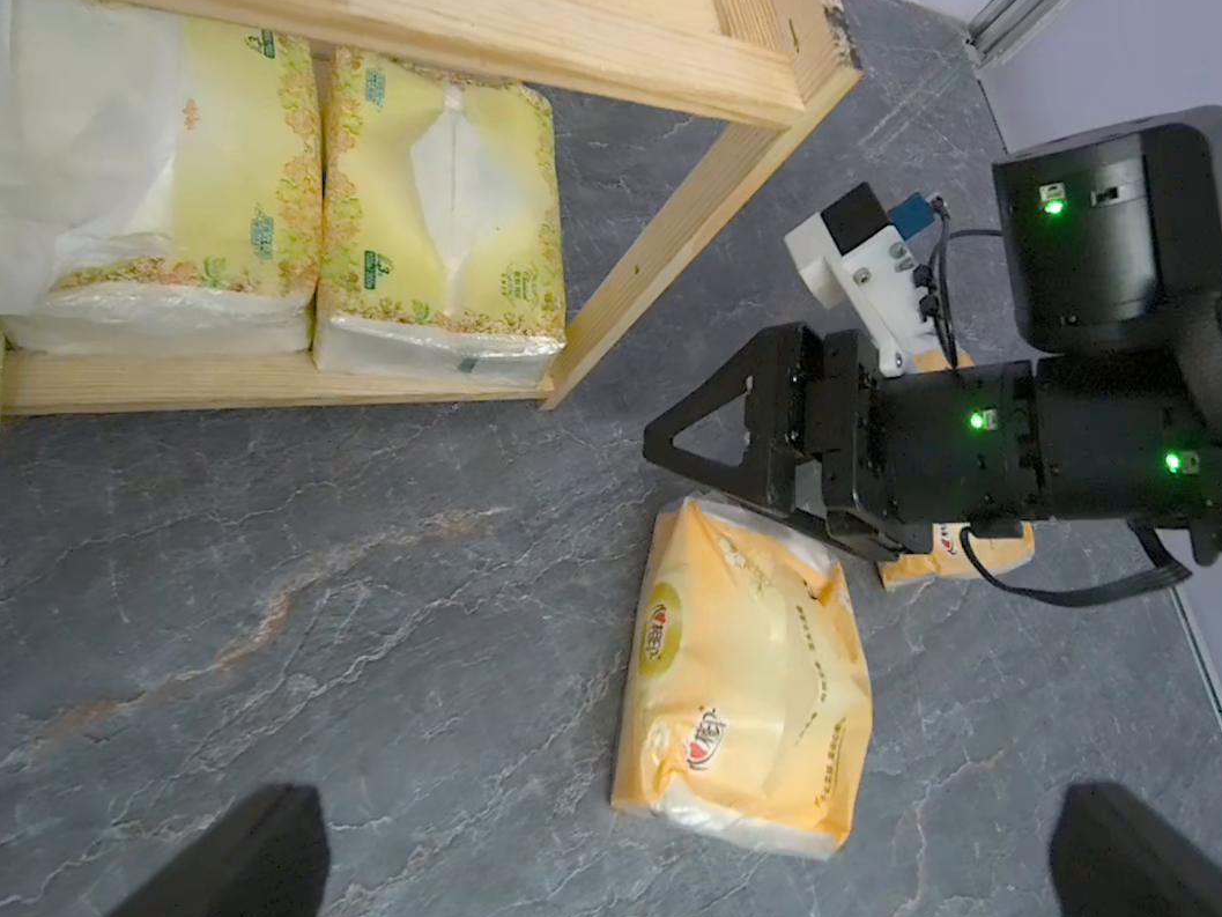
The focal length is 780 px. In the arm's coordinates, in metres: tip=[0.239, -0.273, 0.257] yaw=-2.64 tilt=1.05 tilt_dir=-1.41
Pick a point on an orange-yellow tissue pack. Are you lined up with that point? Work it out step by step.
Orange-yellow tissue pack: at (746, 727)
Where the gripper would land if it went straight down: (337, 822)
Gap right in the image ≈ 0.140 m
Gap up in the image ≈ 0.030 m
Image right, in the arm's axes = (cos(yaw), sin(yaw)) = (cos(-2.64), sin(-2.64)) = (-0.877, -0.481)
Image up, in the arm's axes = (-sin(yaw), cos(yaw)) = (0.481, -0.877)
Move = gap right × image right + gap up × image up = 0.140 × (-0.877, -0.481) + 0.030 × (0.481, -0.877) = (-0.108, -0.094) m
Goal = tip + move = (0.239, -0.273) + (-0.108, -0.094) = (0.131, -0.367) m
Length of the move = √((-0.108)² + (-0.094)²) = 0.143 m
Lined up (within 0.02 m)? 0.143 ≥ 0.02, so no
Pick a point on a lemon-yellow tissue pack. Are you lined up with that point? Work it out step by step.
Lemon-yellow tissue pack: at (445, 245)
Where the gripper would land if it went straight down: (337, 822)
Gap right in the image ≈ -0.008 m (measured in the arm's xy plane; from this camera angle, the point appears right of the landing spot)
Gap up in the image ≈ 0.190 m
Image right, in the arm's axes = (cos(yaw), sin(yaw)) = (cos(-2.64), sin(-2.64)) = (-0.877, -0.481)
Image up, in the arm's axes = (-sin(yaw), cos(yaw)) = (0.481, -0.877)
Move = gap right × image right + gap up × image up = -0.008 × (-0.877, -0.481) + 0.190 × (0.481, -0.877) = (0.098, -0.163) m
Goal = tip + move = (0.239, -0.273) + (0.098, -0.163) = (0.337, -0.436) m
Length of the move = √(0.098² + (-0.163)²) = 0.190 m
Lined up (within 0.02 m)? 0.190 ≥ 0.02, so no
